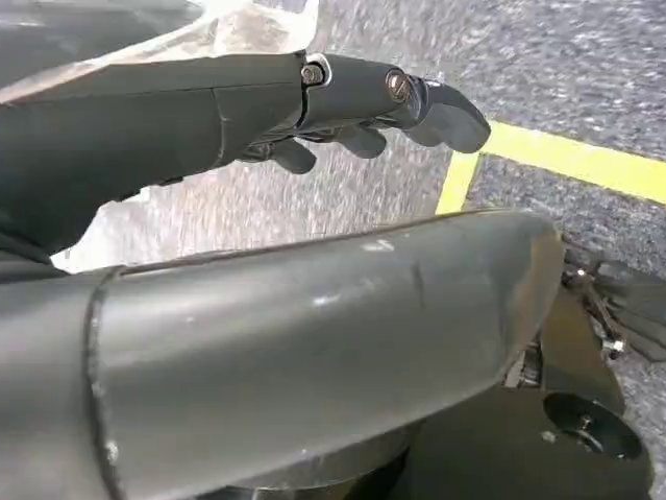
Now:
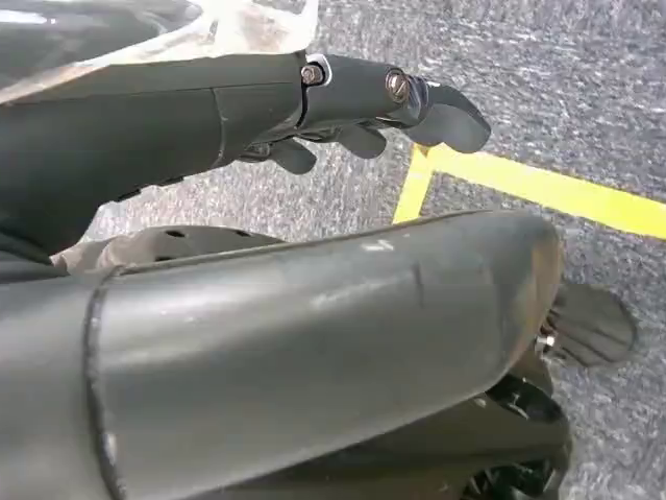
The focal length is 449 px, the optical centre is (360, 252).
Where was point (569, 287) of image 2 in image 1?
[633, 276]
